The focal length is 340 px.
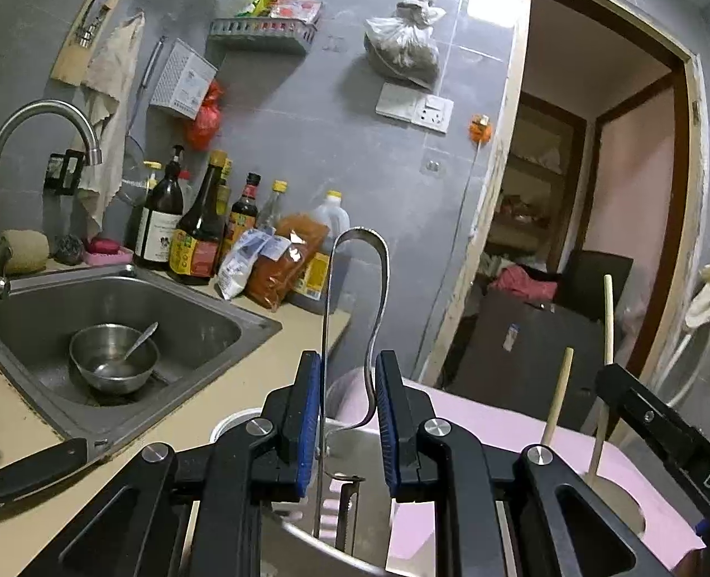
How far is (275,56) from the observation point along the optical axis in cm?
72.7

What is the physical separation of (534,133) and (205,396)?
7.576ft

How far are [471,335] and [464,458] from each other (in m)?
1.65

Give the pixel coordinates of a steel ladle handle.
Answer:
(385, 288)

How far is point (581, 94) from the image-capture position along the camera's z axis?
1617 mm

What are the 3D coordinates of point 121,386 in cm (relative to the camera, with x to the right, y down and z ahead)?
(-35.6, 15.5, 42.3)

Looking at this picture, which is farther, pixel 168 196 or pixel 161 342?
pixel 168 196

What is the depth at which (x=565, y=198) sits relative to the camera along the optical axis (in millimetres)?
1793

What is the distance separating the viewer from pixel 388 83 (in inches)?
27.60

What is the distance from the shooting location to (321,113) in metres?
0.74

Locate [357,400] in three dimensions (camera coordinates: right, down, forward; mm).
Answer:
(4, 137, 402)

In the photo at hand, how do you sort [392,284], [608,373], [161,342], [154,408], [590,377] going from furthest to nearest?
1. [590,377]
2. [392,284]
3. [161,342]
4. [154,408]
5. [608,373]

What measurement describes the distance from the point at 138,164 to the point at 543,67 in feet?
7.50

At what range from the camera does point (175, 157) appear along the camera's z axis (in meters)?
0.60

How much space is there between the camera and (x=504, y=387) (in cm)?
115.4

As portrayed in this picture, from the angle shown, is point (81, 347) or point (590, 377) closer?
point (81, 347)

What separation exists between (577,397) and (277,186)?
1331 mm

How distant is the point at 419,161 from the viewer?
730 mm
